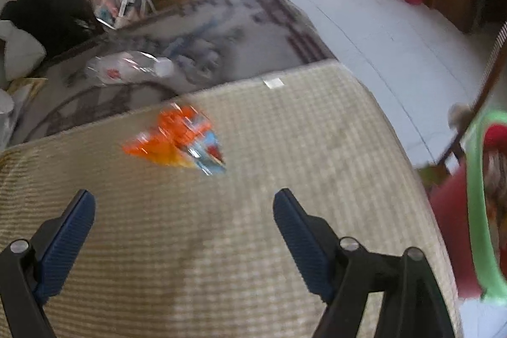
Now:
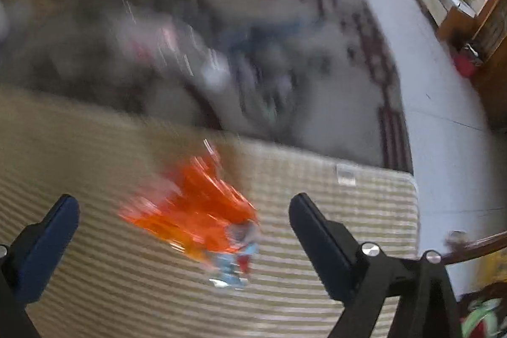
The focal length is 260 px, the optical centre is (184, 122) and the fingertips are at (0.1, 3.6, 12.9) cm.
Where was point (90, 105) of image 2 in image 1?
[91, 122]
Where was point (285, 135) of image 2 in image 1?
[221, 80]
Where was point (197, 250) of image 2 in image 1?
[178, 154]
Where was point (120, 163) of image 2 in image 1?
[118, 138]
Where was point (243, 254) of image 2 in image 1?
[209, 141]
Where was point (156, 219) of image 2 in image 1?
[145, 146]
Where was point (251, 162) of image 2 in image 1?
[201, 102]
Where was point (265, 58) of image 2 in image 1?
[195, 47]
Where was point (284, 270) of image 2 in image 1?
[252, 150]
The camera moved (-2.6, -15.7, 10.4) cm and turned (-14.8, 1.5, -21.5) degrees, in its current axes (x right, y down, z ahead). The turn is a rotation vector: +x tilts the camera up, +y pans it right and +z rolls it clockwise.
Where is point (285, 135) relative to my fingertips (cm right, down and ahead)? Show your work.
Match in image 1: (221, 80)
Lens distortion: small
Corrected for the turn = (221, 80) rotated by (14.8, -1.5, 21.5) degrees = (243, 25)
Disparity in y = 25 - 135 = -110 px
Pixels from centre = 25 - 122 = -97 px
Depth = (focal length · move down - pixels from centre · move ahead) / disparity = (260 · (-15.7) - (-97) · 10.4) / (-110) = (-4082 - (-1008.8)) / (-110) = -3073.2 / (-110) = 27.9 cm
Right of the camera ≈ 11.5 cm
Down from the camera ≈ 1.5 cm
Offset = (right, down, depth) - fingertips = (11.5, 1.5, 27.9) - (0.1, 3.6, 12.9) = (11.4, -2.1, 15.0) cm
Between the fingers? no
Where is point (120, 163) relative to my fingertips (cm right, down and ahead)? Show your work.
Match in image 1: (118, 138)
Lens distortion: small
Corrected for the turn = (118, 138) rotated by (14.8, -1.5, 21.5) degrees = (120, 44)
Disparity in y = 44 - 163 = -119 px
Pixels from centre = 44 - 122 = -78 px
Depth = (focal length · move down - pixels from centre · move ahead) / disparity = (260 · (-15.7) - (-78) · 10.4) / (-119) = (-4082 - (-811.2)) / (-119) = -3270.8 / (-119) = 27.5 cm
Right of the camera ≈ -7.0 cm
Down from the camera ≈ 4.5 cm
Offset = (right, down, depth) - fingertips = (-7.0, 4.5, 27.5) - (0.1, 3.6, 12.9) = (-7.1, 0.9, 14.6) cm
Between the fingers? no
